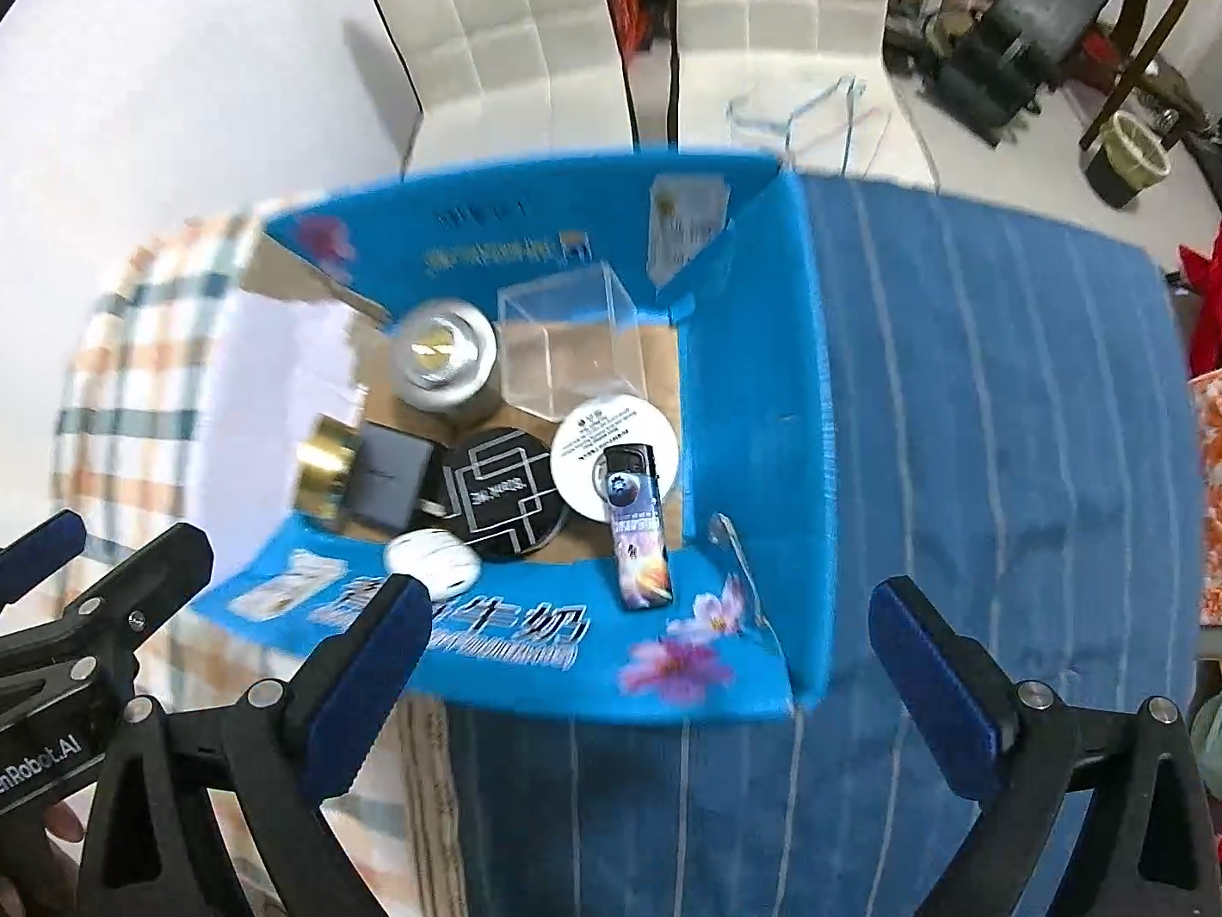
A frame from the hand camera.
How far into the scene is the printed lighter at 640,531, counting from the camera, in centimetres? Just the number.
25
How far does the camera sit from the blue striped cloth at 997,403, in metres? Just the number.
0.30
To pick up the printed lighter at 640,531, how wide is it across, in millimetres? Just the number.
26
